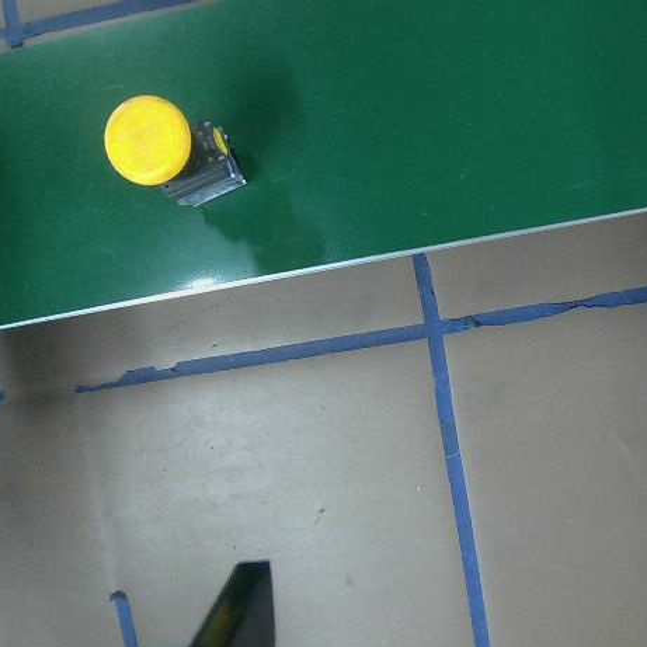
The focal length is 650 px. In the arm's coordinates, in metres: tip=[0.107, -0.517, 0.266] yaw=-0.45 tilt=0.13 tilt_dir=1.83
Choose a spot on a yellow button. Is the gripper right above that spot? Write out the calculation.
Yellow button: at (149, 132)
Going straight down, the gripper lands at: (472, 417)
Gap right in the picture ≈ -0.139 m
Gap up in the picture ≈ 0.149 m
Picture right, in the arm's axes = (cos(yaw), sin(yaw)) = (cos(-0.45), sin(-0.45)) = (0.900, -0.435)
Picture up, in the arm's axes = (-sin(yaw), cos(yaw)) = (0.435, 0.900)
Move = gap right × picture right + gap up × picture up = -0.139 × (0.900, -0.435) + 0.149 × (0.435, 0.900) = (-0.060, 0.195) m
New position = tip + move = (0.107, -0.517) + (-0.060, 0.195) = (0.047, -0.322) m
Distance to move = √((-0.060)² + 0.195²) = 0.204 m
Lined up (within 0.02 m)? 0.204 ≥ 0.02, so no
